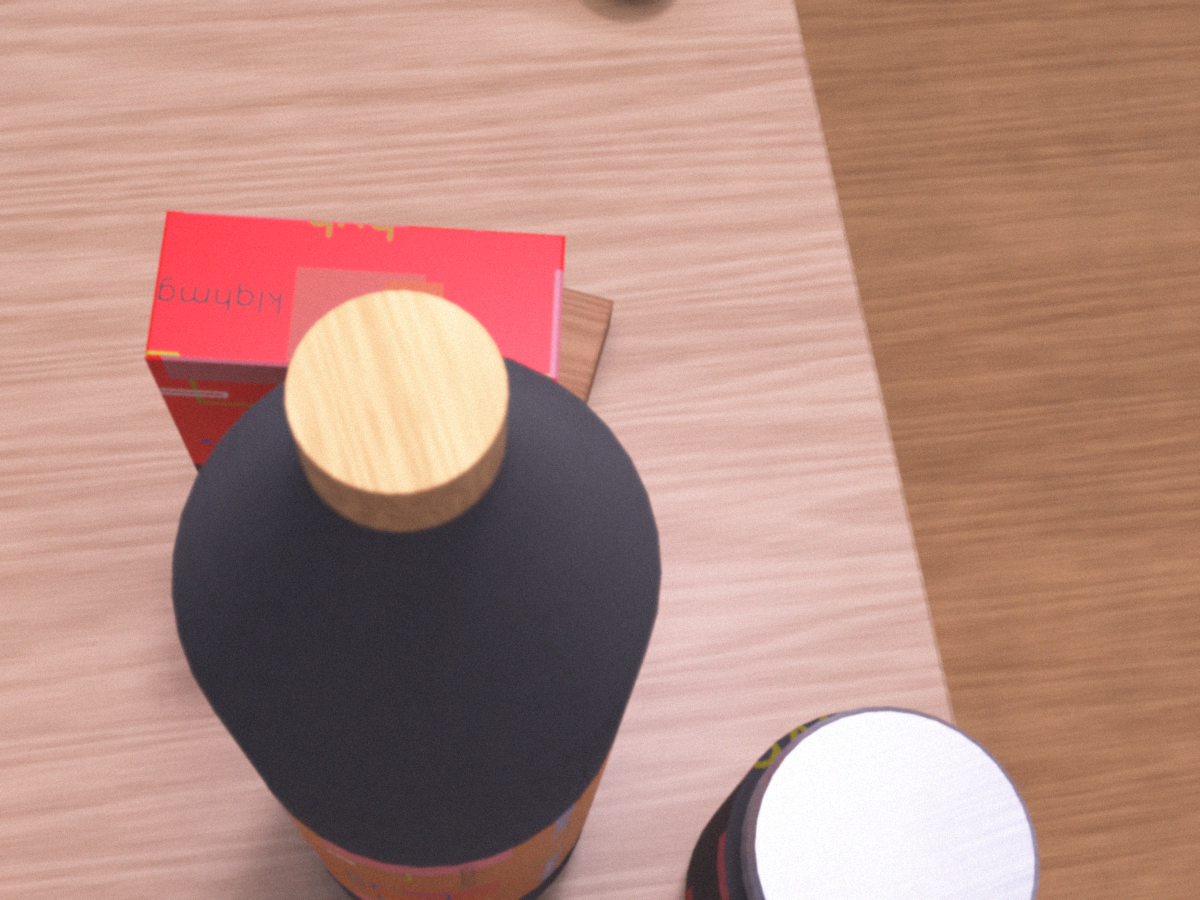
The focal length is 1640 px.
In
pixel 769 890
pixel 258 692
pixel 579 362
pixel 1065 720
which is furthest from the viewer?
pixel 1065 720

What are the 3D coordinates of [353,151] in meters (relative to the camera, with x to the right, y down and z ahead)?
(-0.089, -0.108, 0.593)

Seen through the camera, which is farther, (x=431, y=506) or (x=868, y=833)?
(x=868, y=833)

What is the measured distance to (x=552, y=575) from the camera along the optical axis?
262mm

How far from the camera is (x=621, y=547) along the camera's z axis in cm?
28.3

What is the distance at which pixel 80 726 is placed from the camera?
51.1cm

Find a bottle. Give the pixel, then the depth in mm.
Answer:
(420, 601), 247 mm

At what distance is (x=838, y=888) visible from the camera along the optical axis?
0.395m

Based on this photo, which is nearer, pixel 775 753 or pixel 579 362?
pixel 775 753

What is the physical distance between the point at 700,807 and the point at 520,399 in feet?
0.913

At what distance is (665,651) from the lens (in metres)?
0.532

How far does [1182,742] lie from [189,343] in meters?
1.030

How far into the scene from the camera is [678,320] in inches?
22.69

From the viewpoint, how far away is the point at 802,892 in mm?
394

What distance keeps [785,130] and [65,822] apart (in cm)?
34.5

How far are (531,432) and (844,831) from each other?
0.184 meters

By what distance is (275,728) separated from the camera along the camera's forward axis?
0.901 feet

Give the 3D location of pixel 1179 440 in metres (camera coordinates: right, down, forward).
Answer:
(0.463, -0.008, 1.311)
